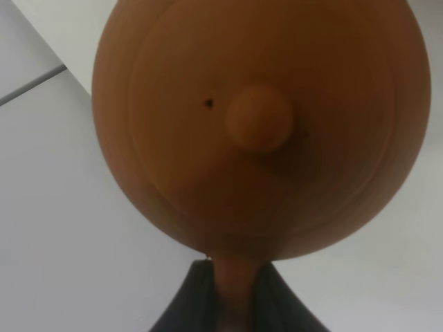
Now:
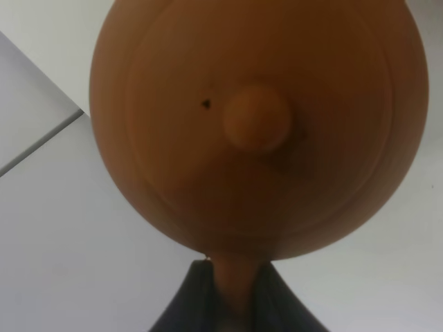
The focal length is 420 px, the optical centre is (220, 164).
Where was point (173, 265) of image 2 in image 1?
[140, 236]
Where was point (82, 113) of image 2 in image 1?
[65, 68]
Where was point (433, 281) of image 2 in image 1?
[394, 269]
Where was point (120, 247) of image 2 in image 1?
[89, 211]
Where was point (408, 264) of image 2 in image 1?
[373, 251]
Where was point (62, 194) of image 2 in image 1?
[34, 149]
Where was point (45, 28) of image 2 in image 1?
out of view
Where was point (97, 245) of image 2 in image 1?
[66, 206]
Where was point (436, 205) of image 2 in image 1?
[408, 193]
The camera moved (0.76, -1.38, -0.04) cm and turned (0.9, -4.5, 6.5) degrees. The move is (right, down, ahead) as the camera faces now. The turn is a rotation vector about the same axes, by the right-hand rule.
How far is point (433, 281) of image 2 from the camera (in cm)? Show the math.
Same point in image 1: (394, 269)
Lens distortion: small
Corrected for the turn = (394, 269) rotated by (-0.9, 4.5, -6.5) degrees = (447, 257)
Parallax in y = 257 - 281 = -24 px
Pixels from centre = 257 - 164 = 93 px
Depth = (focal length × move down - pixels from centre × move ahead) / parallax = (420 × (-1.38) - 93 × (-0.04)) / (-24) = (-579.6 - (-3.72)) / (-24) = -575.88 / (-24) = 24.0 cm
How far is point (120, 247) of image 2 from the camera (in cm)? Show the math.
Same point in image 1: (89, 211)
Lens distortion: small
Corrected for the turn = (89, 211) rotated by (-0.9, 4.5, -6.5) degrees = (130, 229)
Parallax in y = 229 - 247 = -18 px
Pixels from centre = 229 - 164 = 65 px
Depth = (focal length × move down - pixels from centre × move ahead) / parallax = (420 × (-1.38) - 65 × (-0.04)) / (-18) = (-579.6 - (-2.6)) / (-18) = -577 / (-18) = 32.1 cm
